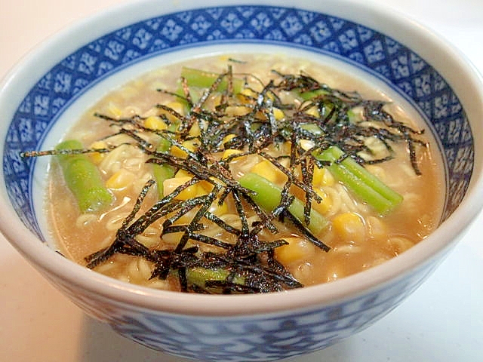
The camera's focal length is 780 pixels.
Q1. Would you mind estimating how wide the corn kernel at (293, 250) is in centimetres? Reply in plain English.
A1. Edge to edge, the corn kernel at (293, 250) spans 0.7 centimeters.

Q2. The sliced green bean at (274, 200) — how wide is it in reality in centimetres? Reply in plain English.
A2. The real width of the sliced green bean at (274, 200) is roughly 0.8 centimeters.

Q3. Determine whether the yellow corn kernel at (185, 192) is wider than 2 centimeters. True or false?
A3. false

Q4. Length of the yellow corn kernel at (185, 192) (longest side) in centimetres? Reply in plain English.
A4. From one end to the other, the yellow corn kernel at (185, 192) is roughly 1.4 centimeters.

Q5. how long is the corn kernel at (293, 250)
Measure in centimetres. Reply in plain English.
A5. In the real world, the longest dimension of the corn kernel at (293, 250) is about 1.2 centimeters.

